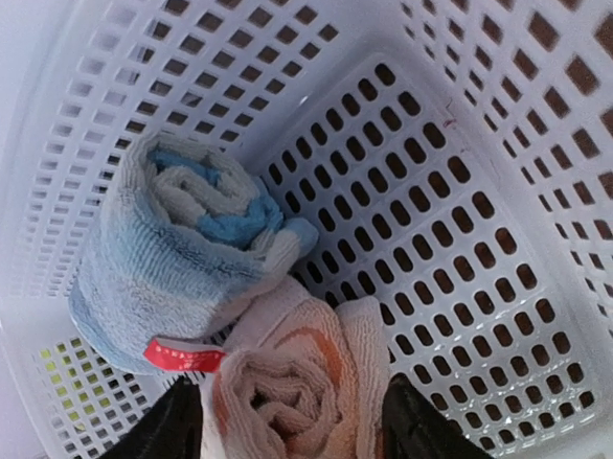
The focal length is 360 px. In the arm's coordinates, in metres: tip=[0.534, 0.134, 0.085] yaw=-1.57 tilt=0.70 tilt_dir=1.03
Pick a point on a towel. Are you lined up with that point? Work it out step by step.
Towel: pixel (191, 239)
Where the gripper would land, going straight down: (354, 342)
Offset right in the image ~ -0.036 m
Offset up in the image ~ 0.042 m
Image right, in the arm's axes = (cos(yaw), sin(yaw)) = (cos(-1.57), sin(-1.57)) = (0.001, -1.000)
Image up, in the arm's axes = (-sin(yaw), cos(yaw)) = (1.000, 0.001)
Move = offset right * image right + offset up * image up = -0.036 * (0.001, -1.000) + 0.042 * (1.000, 0.001) = (0.042, 0.036) m
Goal = tip + move = (0.534, 0.134) + (0.042, 0.036) = (0.576, 0.170) m
Length of the move = sqrt(0.042**2 + 0.036**2) = 0.055 m
Lined up (within 0.02 m)? 0.055 >= 0.02, so no
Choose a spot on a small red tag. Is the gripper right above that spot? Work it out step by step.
Small red tag: pixel (168, 354)
Where the gripper would land, going straight down: (354, 342)
Offset right in the image ~ -0.068 m
Offset up in the image ~ -0.012 m
Image right, in the arm's axes = (cos(yaw), sin(yaw)) = (cos(-1.57), sin(-1.57)) = (0.001, -1.000)
Image up, in the arm's axes = (-sin(yaw), cos(yaw)) = (1.000, 0.001)
Move = offset right * image right + offset up * image up = -0.068 * (0.001, -1.000) + (-0.012) * (1.000, 0.001) = (-0.012, 0.068) m
Goal = tip + move = (0.534, 0.134) + (-0.012, 0.068) = (0.522, 0.202) m
Length of the move = sqrt((-0.012)**2 + 0.068**2) = 0.069 m
Lined up (within 0.02 m)? 0.069 >= 0.02, so no
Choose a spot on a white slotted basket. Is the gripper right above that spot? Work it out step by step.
White slotted basket: pixel (417, 104)
Where the gripper would land, going straight down: (354, 342)
Offset right in the image ~ 0.017 m
Offset up in the image ~ 0.090 m
Image right, in the arm's axes = (cos(yaw), sin(yaw)) = (cos(-1.57), sin(-1.57)) = (0.001, -1.000)
Image up, in the arm's axes = (-sin(yaw), cos(yaw)) = (1.000, 0.001)
Move = offset right * image right + offset up * image up = 0.017 * (0.001, -1.000) + 0.090 * (1.000, 0.001) = (0.090, -0.017) m
Goal = tip + move = (0.534, 0.134) + (0.090, -0.017) = (0.624, 0.117) m
Length of the move = sqrt(0.090**2 + (-0.017)**2) = 0.092 m
Lined up (within 0.02 m)? 0.092 >= 0.02, so no
